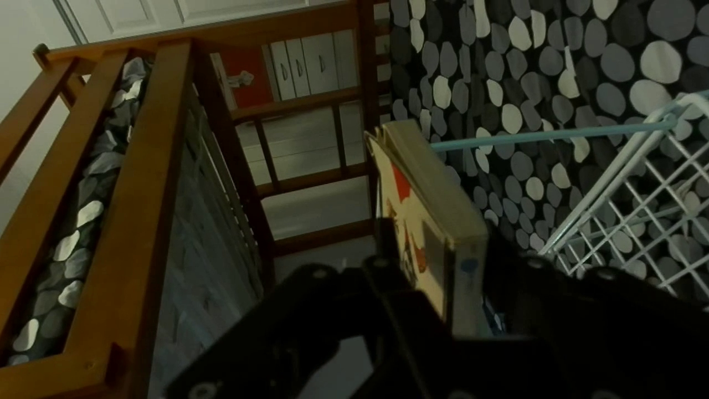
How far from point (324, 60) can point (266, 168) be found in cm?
117.5

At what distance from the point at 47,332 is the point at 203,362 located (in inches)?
22.63

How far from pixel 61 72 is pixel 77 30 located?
1013mm

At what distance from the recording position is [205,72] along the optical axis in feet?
4.25

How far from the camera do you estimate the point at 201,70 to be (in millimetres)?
1283

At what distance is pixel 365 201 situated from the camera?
197.9 cm

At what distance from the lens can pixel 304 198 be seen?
6.270ft

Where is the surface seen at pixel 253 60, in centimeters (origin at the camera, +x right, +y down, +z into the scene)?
(-61.6, -84.1, 242.4)

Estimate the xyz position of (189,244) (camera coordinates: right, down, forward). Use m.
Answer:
(-0.371, 0.095, 0.899)

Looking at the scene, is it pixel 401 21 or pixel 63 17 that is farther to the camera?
pixel 63 17

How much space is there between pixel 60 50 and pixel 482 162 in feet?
3.96

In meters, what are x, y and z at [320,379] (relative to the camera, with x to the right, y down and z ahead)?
(-0.143, 0.702, 1.602)

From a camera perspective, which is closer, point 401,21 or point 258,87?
point 401,21

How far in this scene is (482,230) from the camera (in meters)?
0.14

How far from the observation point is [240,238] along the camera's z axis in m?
1.50

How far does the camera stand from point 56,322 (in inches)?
20.60

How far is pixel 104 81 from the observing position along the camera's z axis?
1.04 m

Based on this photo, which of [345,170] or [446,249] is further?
[345,170]

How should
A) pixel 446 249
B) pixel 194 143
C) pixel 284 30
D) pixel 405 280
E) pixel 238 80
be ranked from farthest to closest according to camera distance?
pixel 238 80
pixel 284 30
pixel 194 143
pixel 446 249
pixel 405 280

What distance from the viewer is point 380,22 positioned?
1.33 metres

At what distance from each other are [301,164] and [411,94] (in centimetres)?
67.6

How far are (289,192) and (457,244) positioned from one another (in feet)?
5.84

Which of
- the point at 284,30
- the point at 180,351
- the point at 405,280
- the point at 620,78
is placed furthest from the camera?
the point at 284,30
